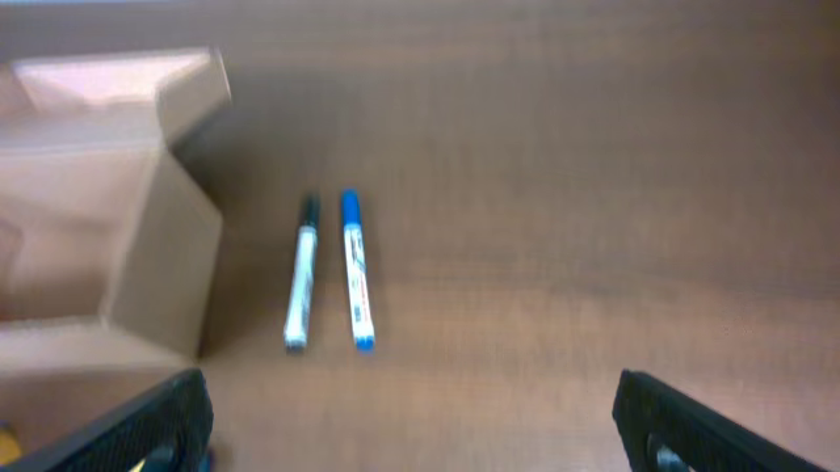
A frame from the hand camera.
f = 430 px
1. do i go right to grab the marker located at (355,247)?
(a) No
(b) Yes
(a)
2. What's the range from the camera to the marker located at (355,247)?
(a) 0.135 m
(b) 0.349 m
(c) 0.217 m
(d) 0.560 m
(b)
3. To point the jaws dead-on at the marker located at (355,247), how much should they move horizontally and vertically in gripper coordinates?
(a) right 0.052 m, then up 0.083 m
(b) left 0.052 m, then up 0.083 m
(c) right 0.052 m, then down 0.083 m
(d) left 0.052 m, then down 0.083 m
(d)
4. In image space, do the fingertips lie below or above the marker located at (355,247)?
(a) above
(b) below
(b)
